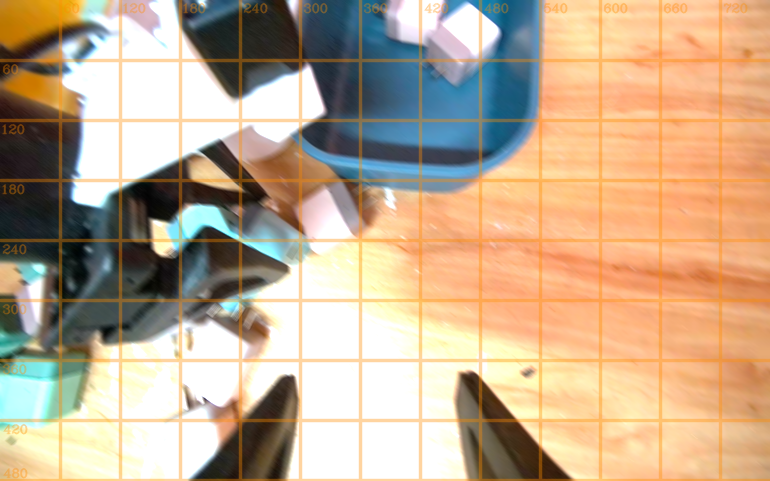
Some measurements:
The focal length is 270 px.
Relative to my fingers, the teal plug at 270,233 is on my left.
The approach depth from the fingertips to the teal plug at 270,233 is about 109mm.
